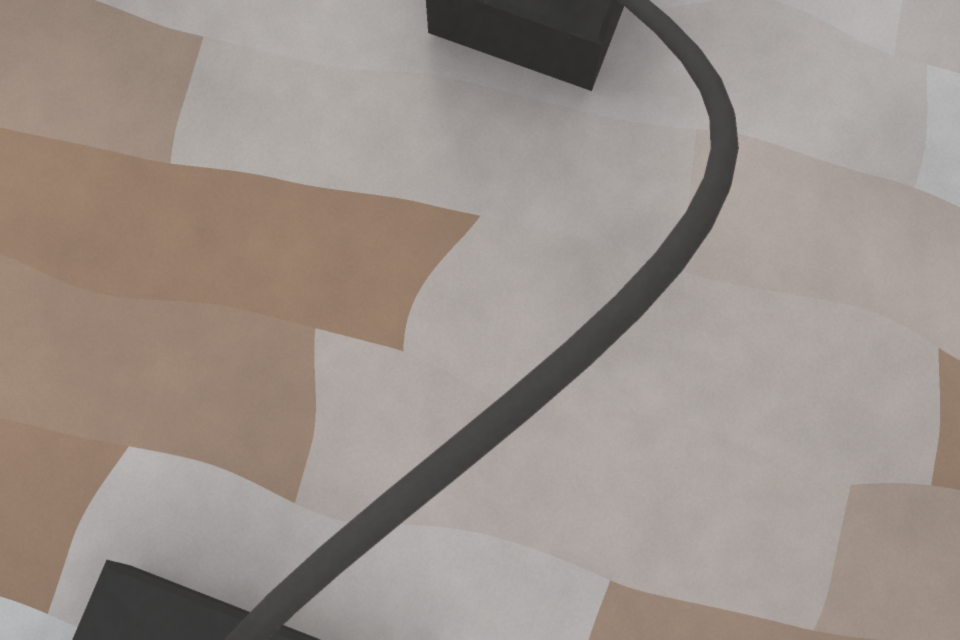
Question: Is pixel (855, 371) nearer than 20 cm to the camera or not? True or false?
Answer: false

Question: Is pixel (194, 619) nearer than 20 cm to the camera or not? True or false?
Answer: false

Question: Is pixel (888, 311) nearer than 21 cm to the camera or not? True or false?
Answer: false

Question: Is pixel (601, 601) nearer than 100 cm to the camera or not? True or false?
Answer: true

